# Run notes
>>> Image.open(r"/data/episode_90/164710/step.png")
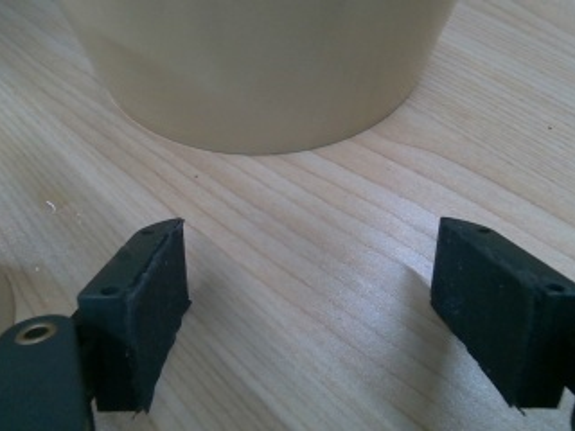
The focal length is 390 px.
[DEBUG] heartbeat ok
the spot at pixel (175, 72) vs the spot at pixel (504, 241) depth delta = 23 millimeters
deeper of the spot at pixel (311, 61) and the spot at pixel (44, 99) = the spot at pixel (44, 99)
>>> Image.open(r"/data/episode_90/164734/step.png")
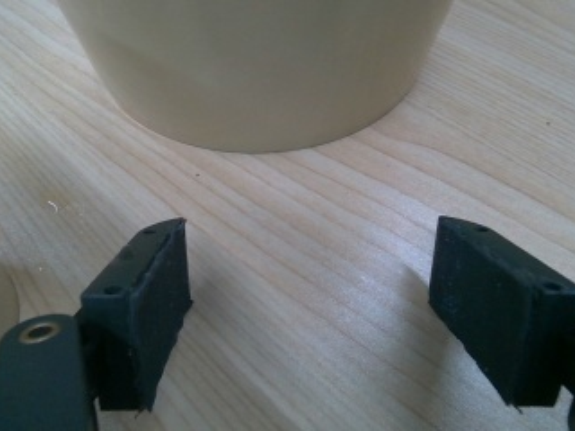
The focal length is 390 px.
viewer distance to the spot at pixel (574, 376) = 64 millimeters
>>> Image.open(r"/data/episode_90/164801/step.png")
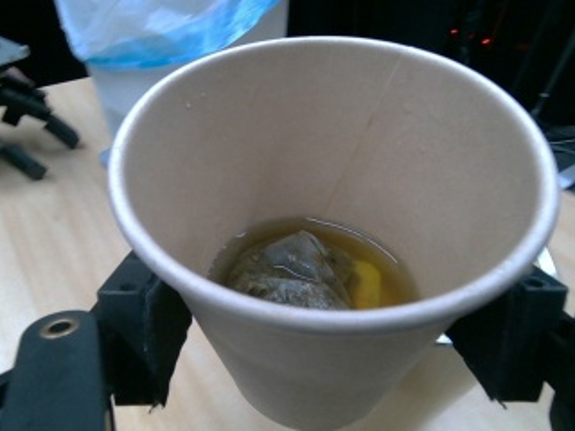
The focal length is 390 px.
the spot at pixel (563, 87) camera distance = 1841 millimeters
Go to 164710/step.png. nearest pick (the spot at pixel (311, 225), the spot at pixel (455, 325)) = the spot at pixel (455, 325)
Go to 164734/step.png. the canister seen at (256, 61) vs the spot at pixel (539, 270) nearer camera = the spot at pixel (539, 270)
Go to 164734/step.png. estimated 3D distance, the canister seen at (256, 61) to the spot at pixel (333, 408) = 87 millimeters
